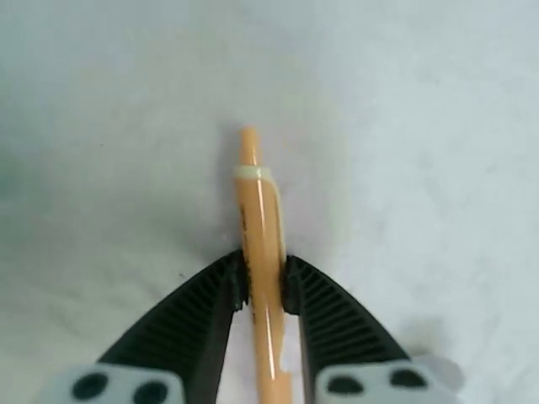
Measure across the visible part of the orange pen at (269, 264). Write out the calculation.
Actual size: about 1.3 cm
Endpoints: (248, 267), (284, 263)
Size in pixels = sqrt((284 - 248)^2 + (267 - 263)^2) = 36 px
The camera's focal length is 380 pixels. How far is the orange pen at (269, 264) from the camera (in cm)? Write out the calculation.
Distance = focal length * actual size / size in pixels = 380 * 1.3 / 36 = 13.7 cm
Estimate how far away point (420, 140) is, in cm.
14.1
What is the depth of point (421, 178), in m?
0.14
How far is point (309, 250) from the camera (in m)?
0.15
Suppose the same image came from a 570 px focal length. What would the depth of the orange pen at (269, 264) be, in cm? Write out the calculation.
Distance = focal length * actual size / size in pixels = 570 * 1.3 / 36 = 20.6 cm
